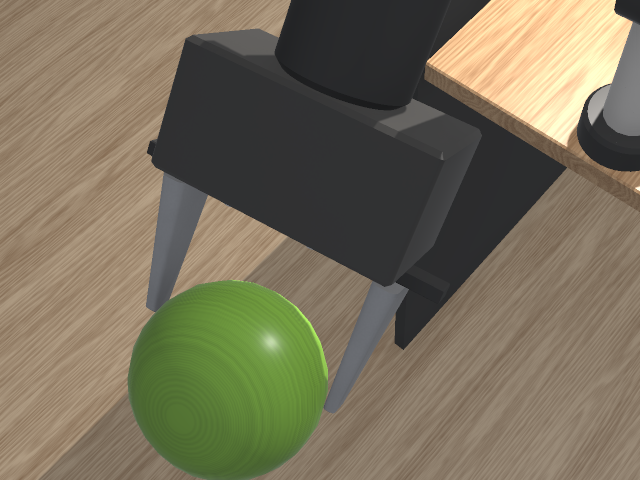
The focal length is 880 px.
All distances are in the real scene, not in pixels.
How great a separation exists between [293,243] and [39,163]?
0.556 meters

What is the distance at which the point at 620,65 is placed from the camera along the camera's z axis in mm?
751

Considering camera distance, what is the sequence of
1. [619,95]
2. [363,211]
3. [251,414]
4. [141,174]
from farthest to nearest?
[141,174] > [619,95] > [251,414] > [363,211]

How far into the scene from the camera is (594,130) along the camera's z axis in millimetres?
803

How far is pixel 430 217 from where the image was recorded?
298 millimetres

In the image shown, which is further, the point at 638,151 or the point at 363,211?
the point at 638,151

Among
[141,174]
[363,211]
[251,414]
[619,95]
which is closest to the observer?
[363,211]

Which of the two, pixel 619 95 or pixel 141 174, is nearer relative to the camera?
pixel 619 95

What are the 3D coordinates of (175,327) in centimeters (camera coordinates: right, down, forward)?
(-5.4, 3.2, 32.6)

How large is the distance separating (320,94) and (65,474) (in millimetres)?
1313

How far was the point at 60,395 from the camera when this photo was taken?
1521 millimetres

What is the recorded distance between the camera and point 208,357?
12.44 inches

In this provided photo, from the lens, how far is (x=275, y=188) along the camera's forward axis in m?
0.297

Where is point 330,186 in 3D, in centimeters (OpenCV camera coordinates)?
(0.3, -1.8, 28.9)

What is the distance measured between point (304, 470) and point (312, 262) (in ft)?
1.264

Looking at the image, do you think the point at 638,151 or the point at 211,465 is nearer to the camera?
the point at 211,465

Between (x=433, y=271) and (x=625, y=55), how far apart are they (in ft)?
2.235

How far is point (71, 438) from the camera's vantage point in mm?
1480

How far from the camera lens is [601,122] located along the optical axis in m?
0.806

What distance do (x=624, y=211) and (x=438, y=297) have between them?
4.697 feet

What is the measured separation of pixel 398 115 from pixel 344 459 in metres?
1.209

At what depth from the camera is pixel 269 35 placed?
33.6cm

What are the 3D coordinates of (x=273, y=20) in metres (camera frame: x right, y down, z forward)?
(-0.102, -0.483, 1.934)
